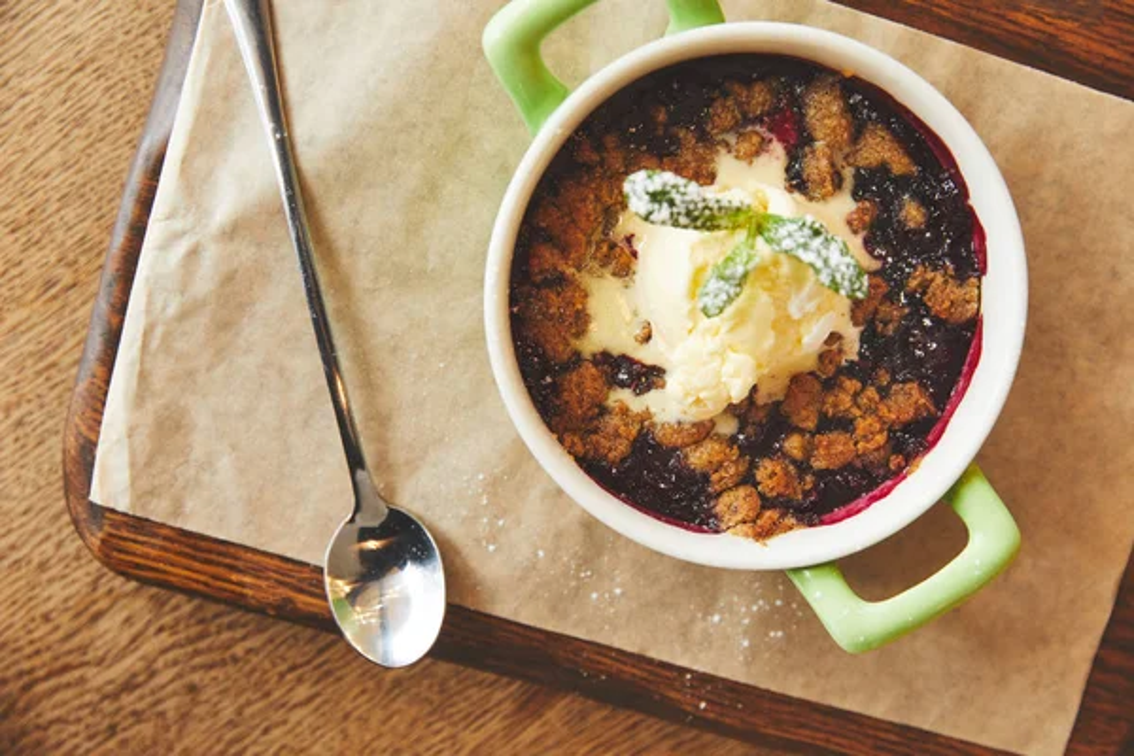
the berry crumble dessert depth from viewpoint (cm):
37.1
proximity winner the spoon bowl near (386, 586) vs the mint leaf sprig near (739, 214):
mint leaf sprig
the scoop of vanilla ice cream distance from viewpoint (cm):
37.5
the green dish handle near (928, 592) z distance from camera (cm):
37.2
